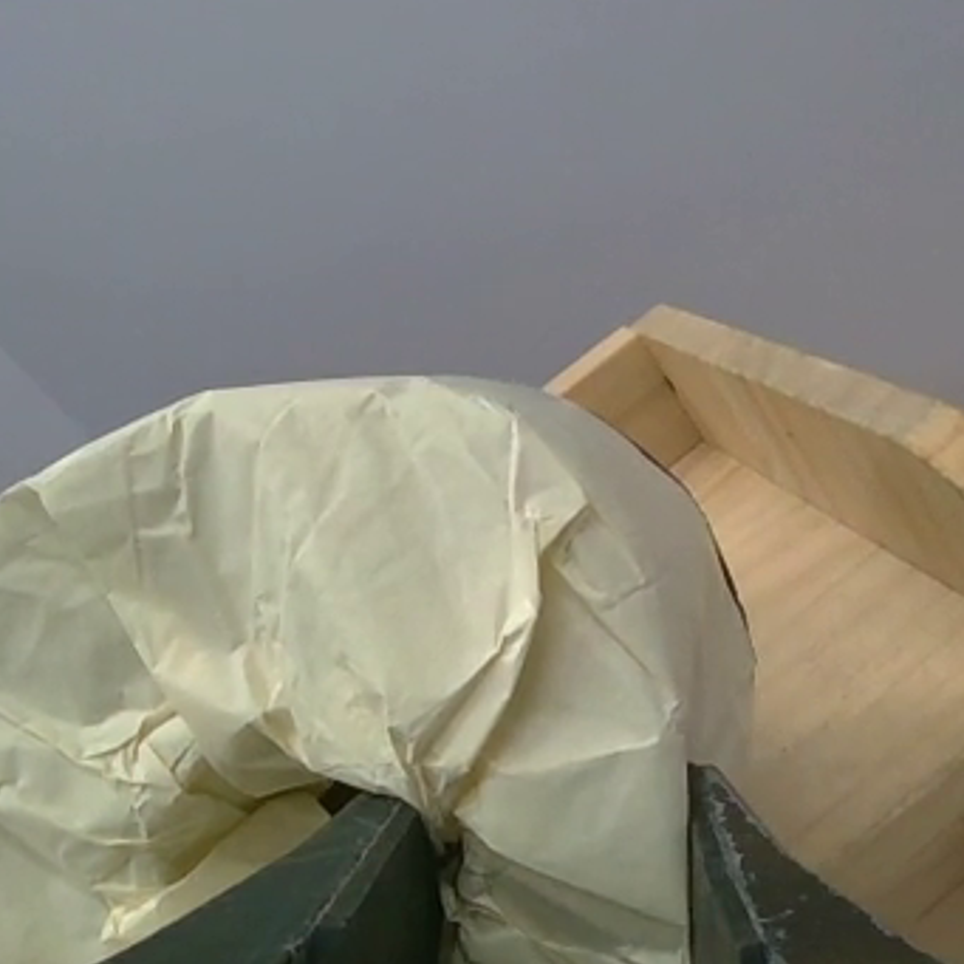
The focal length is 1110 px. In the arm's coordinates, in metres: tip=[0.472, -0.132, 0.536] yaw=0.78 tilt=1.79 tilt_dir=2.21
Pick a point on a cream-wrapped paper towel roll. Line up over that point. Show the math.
Cream-wrapped paper towel roll: at (309, 648)
Going straight down, the gripper lands at: (562, 781)
Error right in the picture ≈ -0.007 m
Error up in the picture ≈ -0.011 m (as if seen from straight overhead; perspective puts the point's pixel above the landing spot)
Picture right, in the arm's axes = (cos(yaw), sin(yaw)) = (cos(0.78), sin(0.78)) = (0.711, 0.703)
Picture up, in the arm's axes = (-sin(yaw), cos(yaw)) = (-0.703, 0.711)
Move = error right * picture right + error up * picture up = -0.007 * (0.711, 0.703) + (-0.011) * (-0.703, 0.711) = (0.003, -0.013) m
New position = tip + move = (0.472, -0.132) + (0.003, -0.013) = (0.475, -0.145) m
Distance to move = sqrt(0.003^2 + (-0.013)^2) = 0.013 m
Lined up before moving (within 0.02 m)? 0.013 < 0.02, so yes
